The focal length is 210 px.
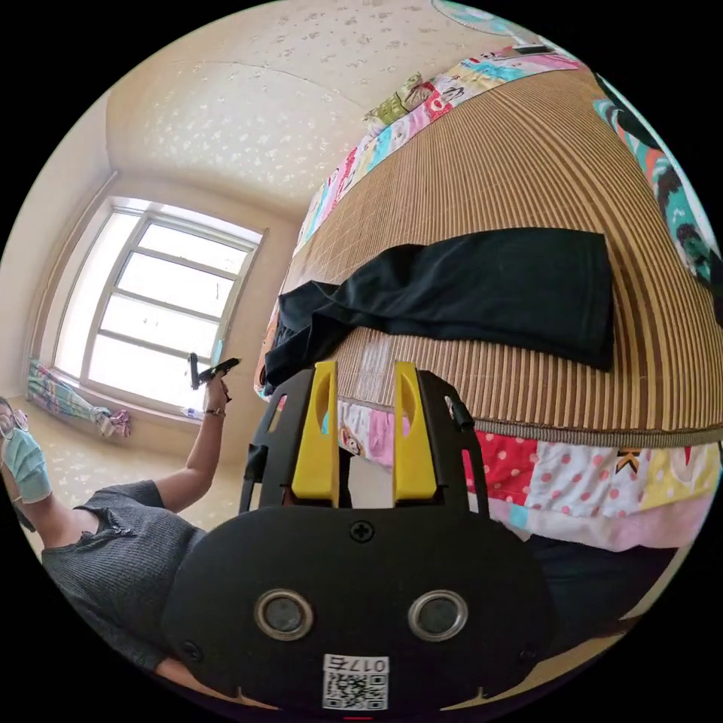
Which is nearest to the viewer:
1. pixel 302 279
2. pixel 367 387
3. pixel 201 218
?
pixel 367 387

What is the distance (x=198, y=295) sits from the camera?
1.482 m

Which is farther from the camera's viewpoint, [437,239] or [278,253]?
[278,253]

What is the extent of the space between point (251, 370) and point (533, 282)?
1857 millimetres

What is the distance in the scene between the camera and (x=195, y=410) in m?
1.458

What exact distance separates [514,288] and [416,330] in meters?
0.113

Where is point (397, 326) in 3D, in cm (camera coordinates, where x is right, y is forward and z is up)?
(4.9, 25.8, 5.2)

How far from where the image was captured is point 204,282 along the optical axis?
4.946ft

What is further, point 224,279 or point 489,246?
point 224,279

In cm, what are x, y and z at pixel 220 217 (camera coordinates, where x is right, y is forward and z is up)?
(-123.8, 134.7, 134.3)

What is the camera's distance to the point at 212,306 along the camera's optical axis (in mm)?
1559

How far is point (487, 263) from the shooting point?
166 mm

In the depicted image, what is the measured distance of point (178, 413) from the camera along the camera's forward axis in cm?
137.0

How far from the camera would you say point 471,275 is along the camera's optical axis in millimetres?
179

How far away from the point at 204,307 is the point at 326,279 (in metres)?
1.615

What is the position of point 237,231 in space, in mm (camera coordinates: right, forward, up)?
(-1134, 1535, 1273)

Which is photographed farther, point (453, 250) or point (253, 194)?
point (253, 194)

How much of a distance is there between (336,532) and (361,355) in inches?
11.03

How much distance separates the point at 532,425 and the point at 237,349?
1.855 metres

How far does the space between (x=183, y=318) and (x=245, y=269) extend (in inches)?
27.38

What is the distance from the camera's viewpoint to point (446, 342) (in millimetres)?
200

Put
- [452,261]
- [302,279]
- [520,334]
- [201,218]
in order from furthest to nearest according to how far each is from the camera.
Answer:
[201,218] > [302,279] > [452,261] > [520,334]

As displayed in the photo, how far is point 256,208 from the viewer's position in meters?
1.512
